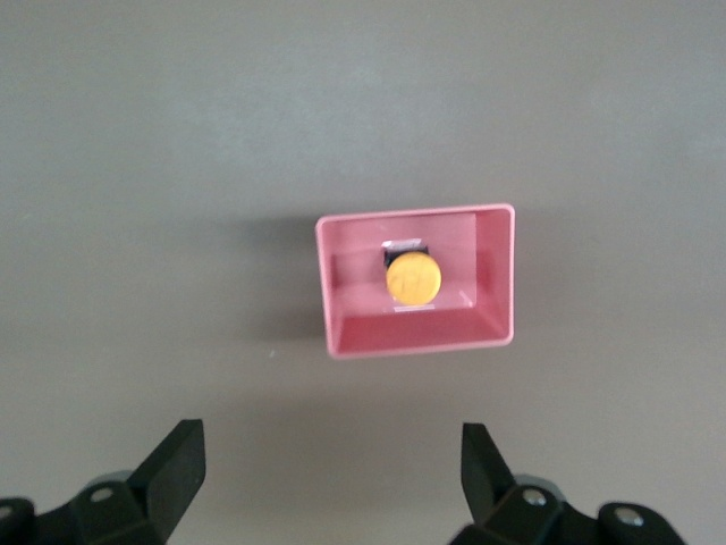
**Question:** At what distance from the camera does the yellow button appear?
**Answer:** 12.4 inches.

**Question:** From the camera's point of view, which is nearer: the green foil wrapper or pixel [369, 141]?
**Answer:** No green foil wrapper visible.

